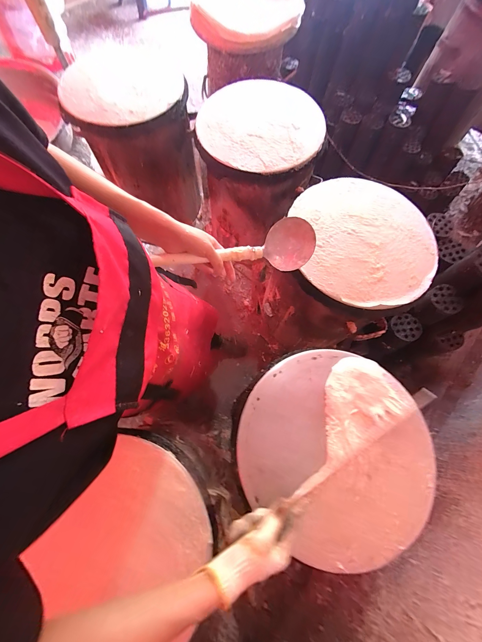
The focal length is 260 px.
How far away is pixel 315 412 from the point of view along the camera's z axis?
0.514m

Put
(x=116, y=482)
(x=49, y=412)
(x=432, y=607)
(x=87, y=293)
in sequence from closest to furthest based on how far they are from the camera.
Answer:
(x=49, y=412) → (x=87, y=293) → (x=116, y=482) → (x=432, y=607)

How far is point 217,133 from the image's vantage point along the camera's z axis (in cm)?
78.6

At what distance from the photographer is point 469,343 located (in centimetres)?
147.6

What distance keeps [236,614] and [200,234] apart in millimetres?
1465

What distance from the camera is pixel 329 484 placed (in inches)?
18.50

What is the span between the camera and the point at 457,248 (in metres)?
0.928

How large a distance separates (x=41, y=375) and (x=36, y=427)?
1.64 inches

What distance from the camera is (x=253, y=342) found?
4.783 ft

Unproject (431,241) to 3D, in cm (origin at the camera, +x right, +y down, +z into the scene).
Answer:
(50.0, -20.8, 69.3)

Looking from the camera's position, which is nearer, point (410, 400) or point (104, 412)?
point (104, 412)

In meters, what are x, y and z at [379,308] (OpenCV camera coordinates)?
(0.319, -0.028, 0.606)

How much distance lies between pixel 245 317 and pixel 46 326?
129.5 centimetres

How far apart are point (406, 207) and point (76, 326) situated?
83.0cm

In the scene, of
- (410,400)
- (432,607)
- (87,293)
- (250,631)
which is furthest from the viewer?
(250,631)

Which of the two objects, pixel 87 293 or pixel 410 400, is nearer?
pixel 87 293

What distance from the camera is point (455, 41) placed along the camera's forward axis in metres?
1.314

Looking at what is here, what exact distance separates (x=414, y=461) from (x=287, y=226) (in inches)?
20.04

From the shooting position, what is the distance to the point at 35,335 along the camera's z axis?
219mm

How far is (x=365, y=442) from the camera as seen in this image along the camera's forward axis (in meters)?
0.496

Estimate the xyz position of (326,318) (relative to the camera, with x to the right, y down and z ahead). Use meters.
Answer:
(0.232, -0.008, 0.719)

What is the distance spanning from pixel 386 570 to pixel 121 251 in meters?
1.264

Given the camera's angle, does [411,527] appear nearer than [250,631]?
Yes
